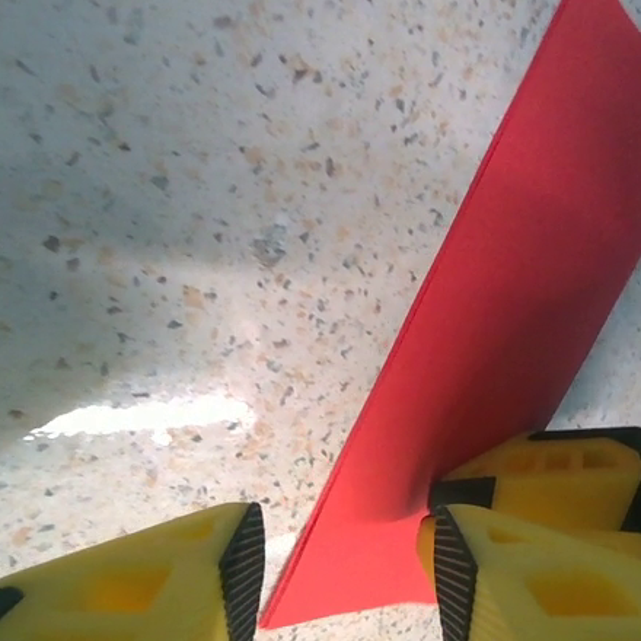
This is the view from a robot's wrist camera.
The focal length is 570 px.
the paper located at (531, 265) left-right relation to gripper:
right
the paper approach depth from fingertips:
10 centimetres
vertical error from the gripper's centerline to the paper, wrist view:
1 centimetre up
